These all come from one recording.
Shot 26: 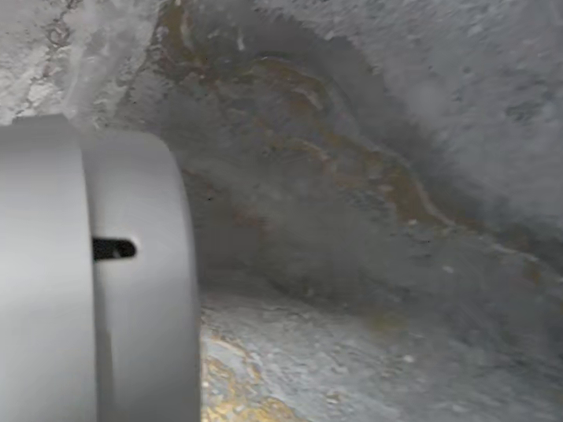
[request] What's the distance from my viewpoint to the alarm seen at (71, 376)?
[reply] 6.9 centimeters.
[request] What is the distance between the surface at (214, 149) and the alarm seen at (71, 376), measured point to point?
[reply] Around 14.8 centimeters, point to point.
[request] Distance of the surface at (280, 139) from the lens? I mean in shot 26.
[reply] Its depth is about 21.2 centimeters.
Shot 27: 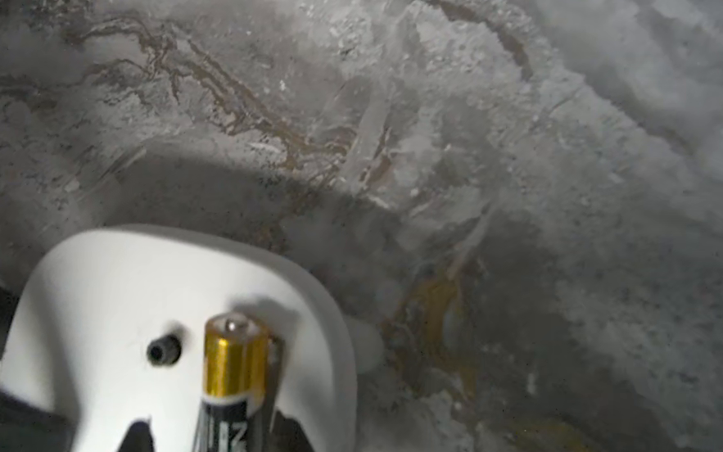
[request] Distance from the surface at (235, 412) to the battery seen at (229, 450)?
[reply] About 0.7 centimeters apart.
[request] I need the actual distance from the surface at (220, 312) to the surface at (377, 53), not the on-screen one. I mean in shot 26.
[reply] Somewhere around 10.5 centimeters.
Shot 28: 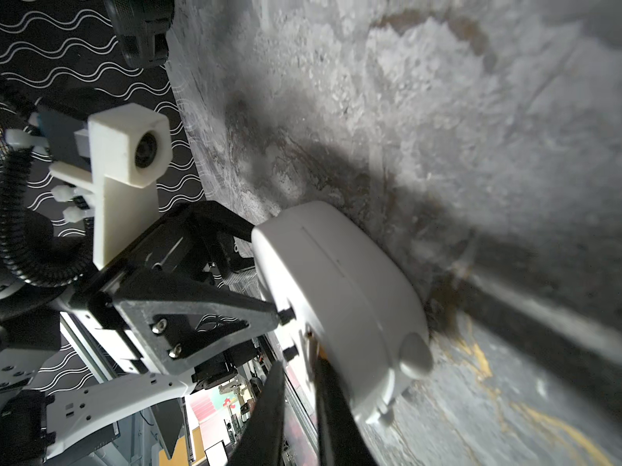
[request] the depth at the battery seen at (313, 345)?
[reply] About 9.6 centimeters.
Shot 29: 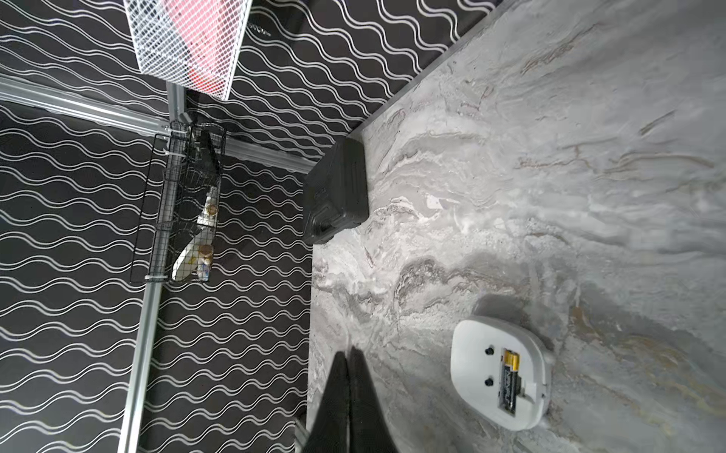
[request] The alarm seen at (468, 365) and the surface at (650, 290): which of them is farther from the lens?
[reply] Probably the alarm seen at (468, 365).
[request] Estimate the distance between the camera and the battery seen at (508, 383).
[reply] It's 25.5 centimeters away.
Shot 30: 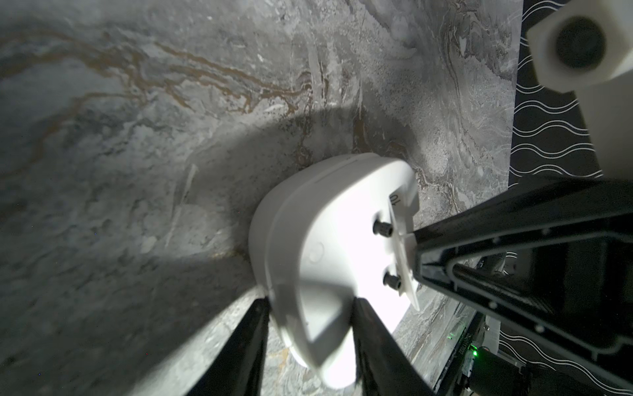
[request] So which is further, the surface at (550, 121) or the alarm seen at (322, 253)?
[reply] The surface at (550, 121) is further.
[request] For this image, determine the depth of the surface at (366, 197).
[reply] 8.9 centimeters.
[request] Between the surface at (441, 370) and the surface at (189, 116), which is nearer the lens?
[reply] That would be the surface at (189, 116).
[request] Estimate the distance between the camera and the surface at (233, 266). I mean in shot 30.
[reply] About 9.8 centimeters.
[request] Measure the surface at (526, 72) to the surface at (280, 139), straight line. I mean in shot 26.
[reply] About 8.0 centimeters apart.
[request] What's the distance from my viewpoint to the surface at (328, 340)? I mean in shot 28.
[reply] 8.8 centimeters or so.
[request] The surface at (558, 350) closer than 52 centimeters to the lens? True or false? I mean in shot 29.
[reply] True.
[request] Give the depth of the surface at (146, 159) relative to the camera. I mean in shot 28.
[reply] About 13.7 centimeters from the camera.
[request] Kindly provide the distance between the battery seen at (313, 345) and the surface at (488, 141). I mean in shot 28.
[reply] Somewhere around 7.9 centimeters.
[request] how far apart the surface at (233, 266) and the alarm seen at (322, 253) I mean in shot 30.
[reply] Best guess: 4.5 centimeters.
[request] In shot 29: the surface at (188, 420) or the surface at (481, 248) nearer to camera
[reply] The surface at (481, 248) is closest.
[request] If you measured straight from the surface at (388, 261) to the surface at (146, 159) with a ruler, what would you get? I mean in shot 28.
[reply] 13.3 centimeters
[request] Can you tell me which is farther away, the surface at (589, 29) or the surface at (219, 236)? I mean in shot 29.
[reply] The more distant is the surface at (219, 236).
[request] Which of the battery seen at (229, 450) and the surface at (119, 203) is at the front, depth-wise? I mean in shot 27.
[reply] Looks like the battery seen at (229, 450).
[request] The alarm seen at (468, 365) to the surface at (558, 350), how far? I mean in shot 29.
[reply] It comes to 8.9 centimeters.
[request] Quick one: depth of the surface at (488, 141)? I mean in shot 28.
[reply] I'd say 6.2 centimeters.
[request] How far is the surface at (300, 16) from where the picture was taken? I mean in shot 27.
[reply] Estimated at 17.8 centimeters.
